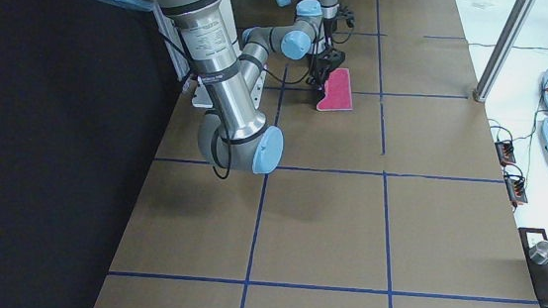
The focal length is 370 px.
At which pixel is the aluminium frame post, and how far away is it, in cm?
(505, 48), 123.1 cm
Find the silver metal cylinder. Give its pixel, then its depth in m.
(541, 253), 1.082 m
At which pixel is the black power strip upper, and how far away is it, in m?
(504, 149), 1.377 m
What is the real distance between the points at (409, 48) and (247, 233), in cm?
111.5
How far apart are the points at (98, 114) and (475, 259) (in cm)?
118.1
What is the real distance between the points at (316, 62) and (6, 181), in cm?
87.8
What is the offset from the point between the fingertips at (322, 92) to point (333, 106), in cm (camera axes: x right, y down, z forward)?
4.3, 3.8, 6.4
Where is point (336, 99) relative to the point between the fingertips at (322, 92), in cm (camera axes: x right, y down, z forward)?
5.6, 0.6, 8.9
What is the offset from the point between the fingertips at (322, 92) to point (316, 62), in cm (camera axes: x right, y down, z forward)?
-2.6, -6.4, -14.4
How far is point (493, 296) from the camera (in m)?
1.001
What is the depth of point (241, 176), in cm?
122.7
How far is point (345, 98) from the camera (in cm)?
144.8
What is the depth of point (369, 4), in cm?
185.3
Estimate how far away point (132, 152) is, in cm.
131.5
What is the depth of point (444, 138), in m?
1.335
